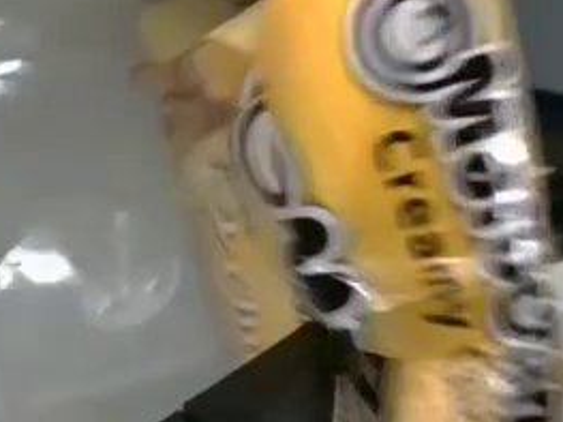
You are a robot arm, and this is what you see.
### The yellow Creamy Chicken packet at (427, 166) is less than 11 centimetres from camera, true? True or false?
True.

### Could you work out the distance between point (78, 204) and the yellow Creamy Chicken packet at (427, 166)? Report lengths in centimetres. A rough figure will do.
12 centimetres.

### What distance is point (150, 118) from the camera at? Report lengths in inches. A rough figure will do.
7 inches.

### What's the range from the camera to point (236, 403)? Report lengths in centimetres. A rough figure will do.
8 centimetres.

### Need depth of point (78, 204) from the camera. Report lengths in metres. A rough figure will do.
0.18 metres.

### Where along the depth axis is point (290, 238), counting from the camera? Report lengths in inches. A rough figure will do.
3 inches.

